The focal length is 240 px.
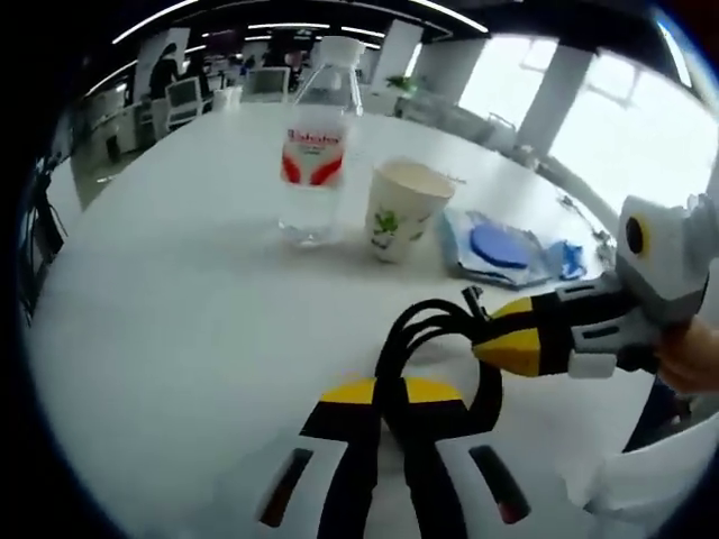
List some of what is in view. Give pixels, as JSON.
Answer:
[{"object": "white round bench", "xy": [169, 281]}, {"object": "water bottle", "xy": [315, 157]}]

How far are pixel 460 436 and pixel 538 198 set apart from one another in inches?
33.25

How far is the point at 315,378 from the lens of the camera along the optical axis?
0.137 m

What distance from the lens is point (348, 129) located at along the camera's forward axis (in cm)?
14.1

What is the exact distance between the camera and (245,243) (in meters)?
0.193

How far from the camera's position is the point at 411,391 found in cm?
8.8

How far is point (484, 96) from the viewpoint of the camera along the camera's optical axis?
2.722 meters

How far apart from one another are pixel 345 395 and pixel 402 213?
0.455 ft

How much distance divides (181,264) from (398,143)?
542 mm

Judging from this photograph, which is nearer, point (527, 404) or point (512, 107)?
point (527, 404)

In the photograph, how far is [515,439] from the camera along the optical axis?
13.4 centimetres

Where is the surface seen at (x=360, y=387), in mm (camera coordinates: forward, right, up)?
(93, -10, -46)

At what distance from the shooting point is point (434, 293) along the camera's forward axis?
216 mm

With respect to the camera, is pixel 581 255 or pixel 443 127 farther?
pixel 443 127

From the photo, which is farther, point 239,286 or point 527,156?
point 527,156

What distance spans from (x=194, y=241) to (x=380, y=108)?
3.093m

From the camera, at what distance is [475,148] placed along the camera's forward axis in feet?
2.809

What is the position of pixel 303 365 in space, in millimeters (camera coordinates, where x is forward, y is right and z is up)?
(141, -51, -57)
